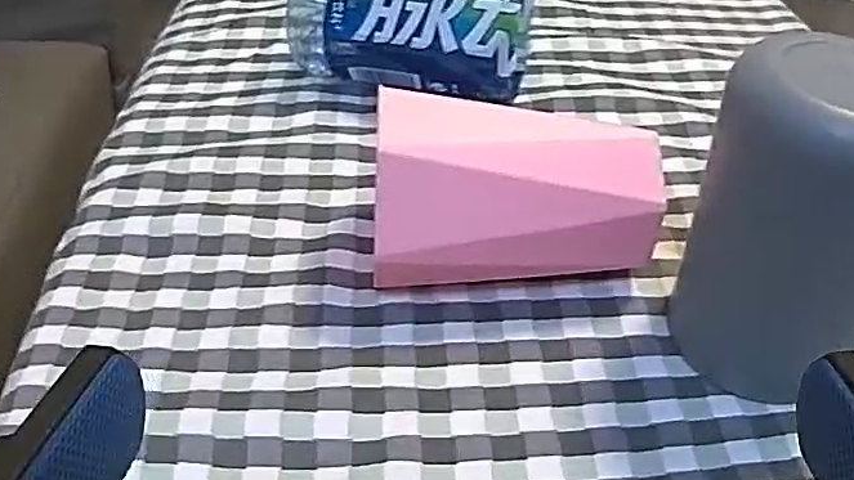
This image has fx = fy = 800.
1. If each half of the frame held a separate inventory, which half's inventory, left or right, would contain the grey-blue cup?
Right.
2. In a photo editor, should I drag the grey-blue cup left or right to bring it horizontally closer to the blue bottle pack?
Left.
